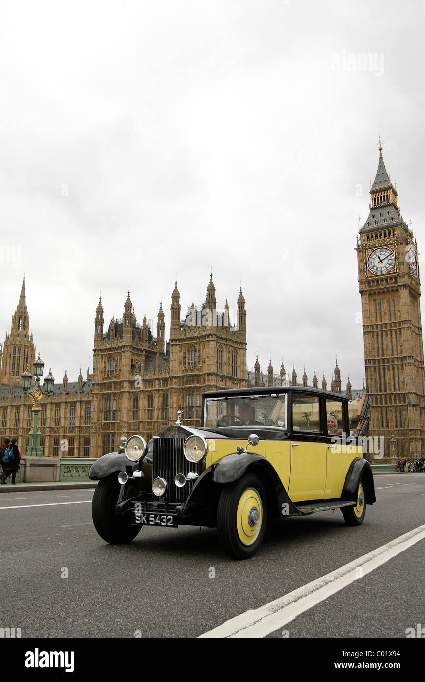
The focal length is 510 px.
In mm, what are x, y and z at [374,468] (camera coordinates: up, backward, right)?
(-12477, -50031, 15782)

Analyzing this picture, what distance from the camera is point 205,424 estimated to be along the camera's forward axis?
7.27 m

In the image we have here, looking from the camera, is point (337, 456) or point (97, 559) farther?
point (337, 456)

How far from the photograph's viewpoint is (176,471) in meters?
5.47

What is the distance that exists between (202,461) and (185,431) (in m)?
0.38

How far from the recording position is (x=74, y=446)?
6122 cm

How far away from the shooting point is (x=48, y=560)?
494 centimetres

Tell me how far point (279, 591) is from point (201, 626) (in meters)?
1.04

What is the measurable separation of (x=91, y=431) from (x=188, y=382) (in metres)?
15.6

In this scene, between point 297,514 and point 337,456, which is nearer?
point 297,514

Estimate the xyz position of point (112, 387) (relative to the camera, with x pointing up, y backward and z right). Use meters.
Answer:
(-5.23, -57.84, -11.27)

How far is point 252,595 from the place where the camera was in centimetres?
378

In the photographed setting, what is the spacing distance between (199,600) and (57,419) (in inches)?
2567

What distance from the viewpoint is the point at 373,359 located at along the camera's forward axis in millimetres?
72812

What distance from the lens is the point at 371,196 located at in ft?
259

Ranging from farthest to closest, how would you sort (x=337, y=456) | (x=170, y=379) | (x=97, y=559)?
(x=170, y=379), (x=337, y=456), (x=97, y=559)

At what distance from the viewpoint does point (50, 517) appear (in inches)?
320

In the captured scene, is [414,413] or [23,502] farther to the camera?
[414,413]

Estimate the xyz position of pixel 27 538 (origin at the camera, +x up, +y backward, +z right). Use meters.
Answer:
(-2.38, -6.18, -2.23)

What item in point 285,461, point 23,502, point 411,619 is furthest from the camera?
point 23,502

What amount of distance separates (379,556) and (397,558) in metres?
0.19

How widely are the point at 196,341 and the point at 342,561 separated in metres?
47.1

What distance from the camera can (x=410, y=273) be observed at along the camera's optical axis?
73375mm
